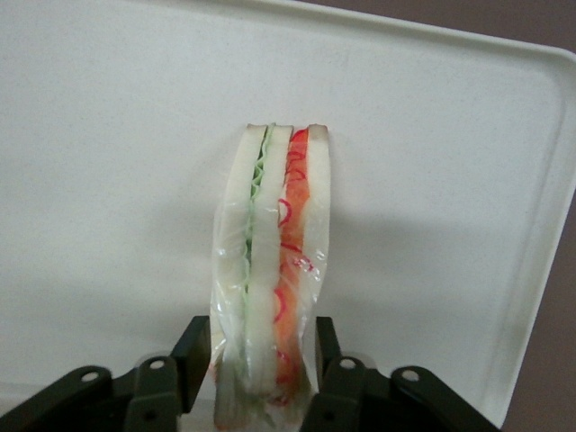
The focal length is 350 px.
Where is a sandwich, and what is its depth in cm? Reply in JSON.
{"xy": [271, 278], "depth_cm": 14.6}
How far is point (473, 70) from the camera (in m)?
0.19
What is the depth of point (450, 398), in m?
0.10
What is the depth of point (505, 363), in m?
0.23
